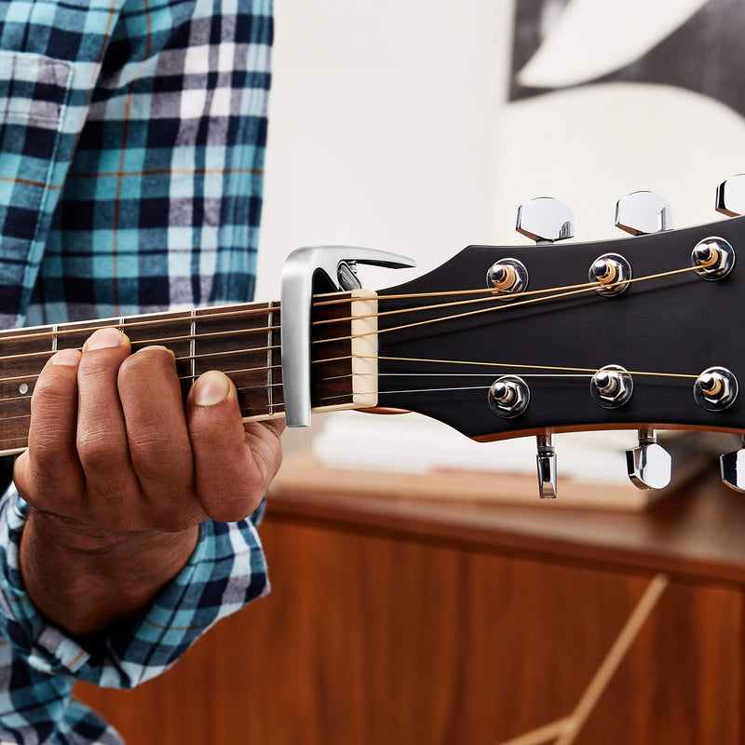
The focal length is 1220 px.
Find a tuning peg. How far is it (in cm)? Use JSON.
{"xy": [546, 467], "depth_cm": 46.2}
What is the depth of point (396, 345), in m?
0.489
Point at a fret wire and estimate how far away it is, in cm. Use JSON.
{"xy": [269, 357], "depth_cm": 50.1}
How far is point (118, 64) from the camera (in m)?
0.663
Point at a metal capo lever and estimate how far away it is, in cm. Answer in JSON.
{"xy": [301, 311], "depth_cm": 47.7}
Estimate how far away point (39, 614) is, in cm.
60.9
